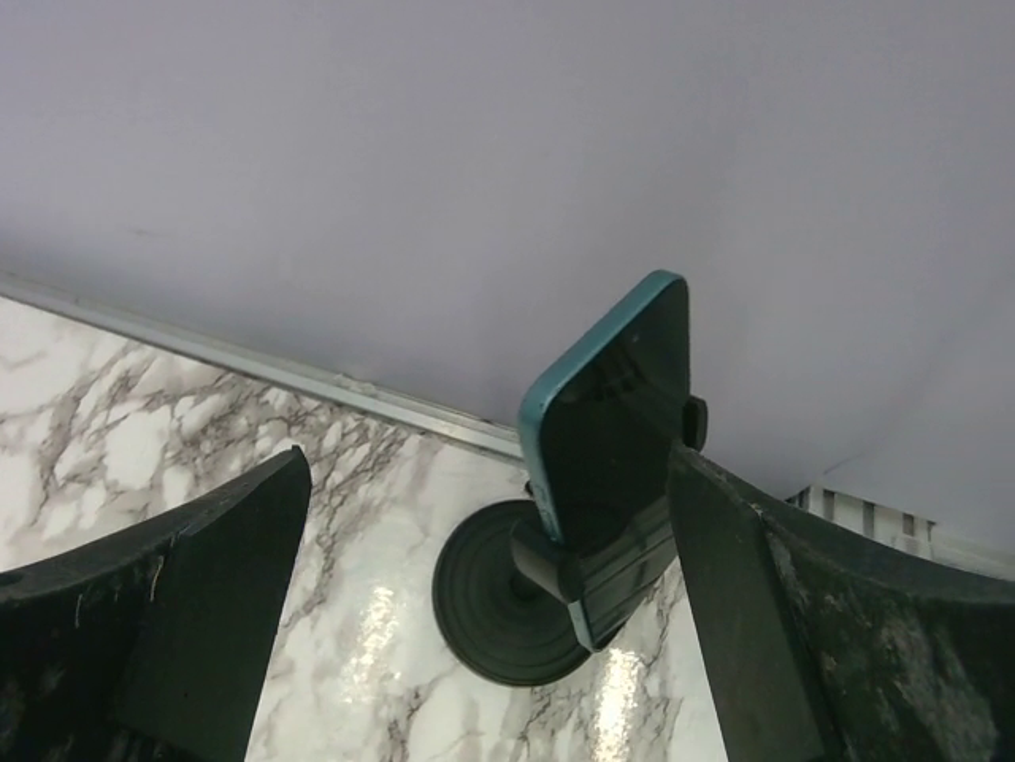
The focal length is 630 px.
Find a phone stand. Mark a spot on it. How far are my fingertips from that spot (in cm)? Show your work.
Where the fingertips would meet: at (486, 467), depth ≈ 14.9 cm
Phone stand: at (505, 580), depth ≈ 38.1 cm
Forward = object depth - fingertip depth = 38.1 - 14.9 = 23.2 cm
Right of the fingertips ≈ 0.2 cm
Down from the fingertips ≈ 10.0 cm
Straight-line distance = √(forward² + right² + down²) = √(23.2² + 0.2² + 10.0²) = 25.3 cm
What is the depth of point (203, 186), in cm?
34.1
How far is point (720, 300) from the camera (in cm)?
30.5
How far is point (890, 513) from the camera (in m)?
0.444
